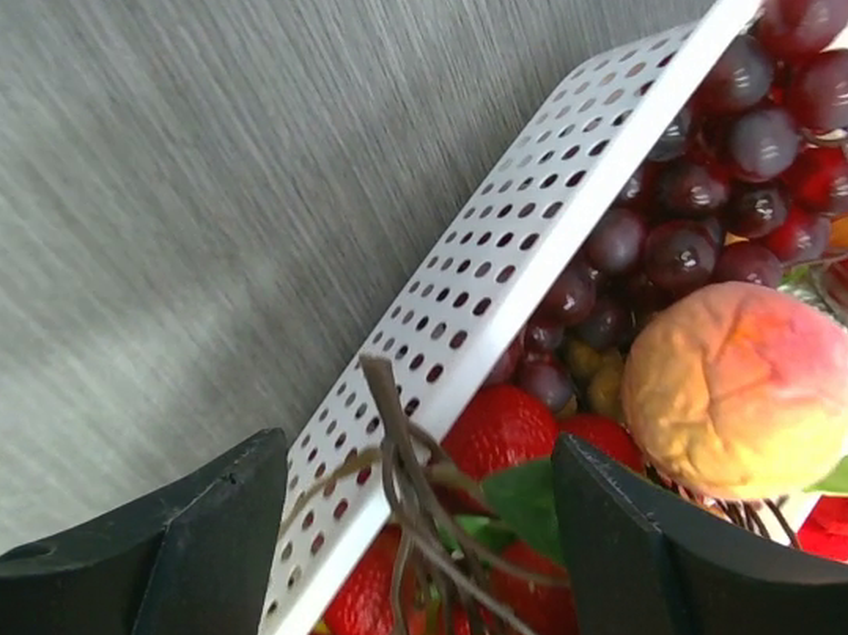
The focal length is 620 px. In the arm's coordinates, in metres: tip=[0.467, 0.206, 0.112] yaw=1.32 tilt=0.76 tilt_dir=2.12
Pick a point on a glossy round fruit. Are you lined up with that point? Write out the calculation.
Glossy round fruit: pixel (833, 90)
Going straight down, the gripper lands at: (417, 446)
Error right in the image ≈ 0.113 m
Error up in the image ≈ 0.084 m
Image right, in the arm's axes = (cos(yaw), sin(yaw)) = (cos(1.32), sin(1.32)) = (0.248, 0.969)
Image up, in the arm's axes = (-sin(yaw), cos(yaw)) = (-0.969, 0.248)
Move = error right × image right + error up × image up = 0.113 × (0.248, 0.969) + 0.084 × (-0.969, 0.248) = (-0.053, 0.130) m
New position = tip + move = (0.467, 0.206) + (-0.053, 0.130) = (0.414, 0.336) m
Length of the move = √((-0.053)² + 0.130²) = 0.140 m
Lined up (within 0.02 m)? 0.140 ≥ 0.02, so no
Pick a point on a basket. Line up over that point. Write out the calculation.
Basket: pixel (515, 234)
Going straight down, the gripper lands at: (417, 446)
Error right in the image ≈ 0.049 m
Error up in the image ≈ 0.045 m
Image right, in the arm's axes = (cos(yaw), sin(yaw)) = (cos(1.32), sin(1.32)) = (0.248, 0.969)
Image up, in the arm's axes = (-sin(yaw), cos(yaw)) = (-0.969, 0.248)
Move = error right × image right + error up × image up = 0.049 × (0.248, 0.969) + 0.045 × (-0.969, 0.248) = (-0.031, 0.059) m
New position = tip + move = (0.467, 0.206) + (-0.031, 0.059) = (0.436, 0.265) m
Length of the move = √((-0.031)² + 0.059²) = 0.067 m
Lined up already (within 0.02 m)? 0.067 ≥ 0.02, so no
